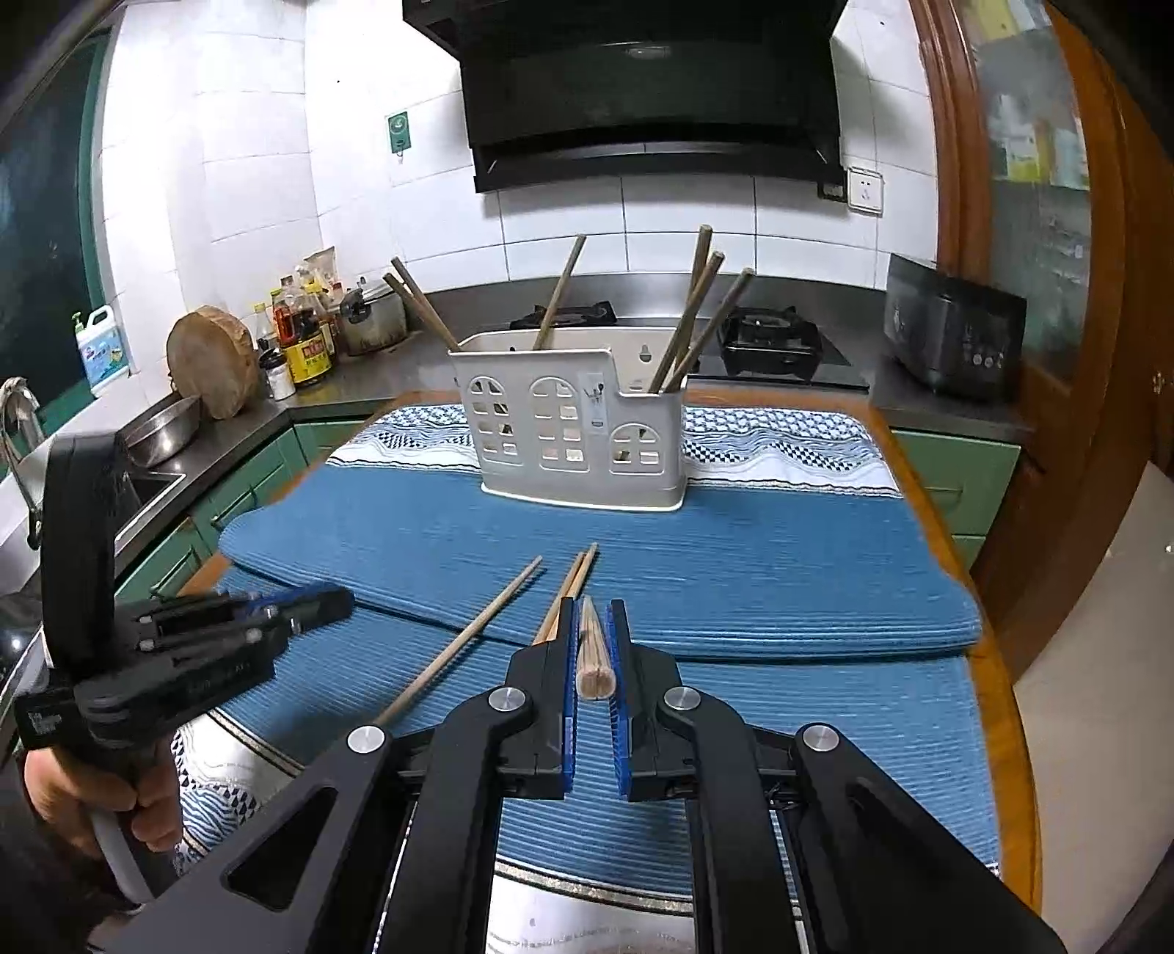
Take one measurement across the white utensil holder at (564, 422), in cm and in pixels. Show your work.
True size ≈ 15.6 cm
Edge pixels: (565, 328), (570, 505)
Apparent size = √((570 − 565)² + (505 − 328)²) = 177 px
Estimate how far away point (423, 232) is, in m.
1.074
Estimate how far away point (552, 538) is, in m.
0.365
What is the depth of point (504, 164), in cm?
88.9
